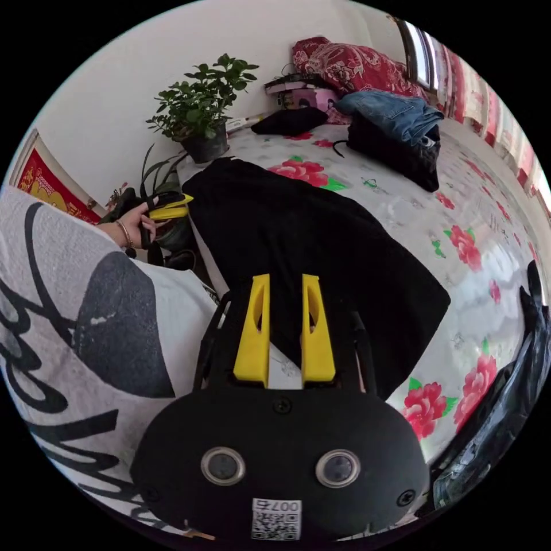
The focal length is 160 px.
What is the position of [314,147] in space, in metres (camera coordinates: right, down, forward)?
(0.173, -0.604, 0.565)

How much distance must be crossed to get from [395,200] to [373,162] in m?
0.240

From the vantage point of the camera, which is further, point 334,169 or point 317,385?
point 334,169

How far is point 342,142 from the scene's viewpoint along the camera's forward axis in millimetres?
556

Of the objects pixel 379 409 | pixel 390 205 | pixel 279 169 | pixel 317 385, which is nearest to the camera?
pixel 379 409

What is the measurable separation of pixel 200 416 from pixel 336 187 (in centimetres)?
56.6

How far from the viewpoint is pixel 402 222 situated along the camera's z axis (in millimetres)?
350

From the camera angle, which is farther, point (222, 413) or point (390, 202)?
point (390, 202)

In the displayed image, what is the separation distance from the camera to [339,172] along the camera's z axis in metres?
0.466

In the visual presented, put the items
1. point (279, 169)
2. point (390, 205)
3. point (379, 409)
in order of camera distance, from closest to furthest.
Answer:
point (379, 409)
point (390, 205)
point (279, 169)

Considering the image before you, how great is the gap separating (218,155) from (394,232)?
807 mm

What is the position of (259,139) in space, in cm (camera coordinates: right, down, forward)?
(-9.5, -79.4, 69.4)

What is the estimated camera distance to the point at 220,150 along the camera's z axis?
1.945 ft

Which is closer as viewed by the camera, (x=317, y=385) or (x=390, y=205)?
(x=317, y=385)

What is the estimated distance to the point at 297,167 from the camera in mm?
512

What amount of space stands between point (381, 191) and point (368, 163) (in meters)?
0.194

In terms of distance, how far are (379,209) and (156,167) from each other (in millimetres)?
1104

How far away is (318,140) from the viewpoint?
0.592 m

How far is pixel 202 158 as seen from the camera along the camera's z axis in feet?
1.952

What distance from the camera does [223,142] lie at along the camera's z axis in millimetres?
570

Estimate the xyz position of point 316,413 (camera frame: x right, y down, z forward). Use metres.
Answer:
(0.013, 0.043, 0.041)

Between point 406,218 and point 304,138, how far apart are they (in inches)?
25.69

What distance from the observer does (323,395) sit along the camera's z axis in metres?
0.046
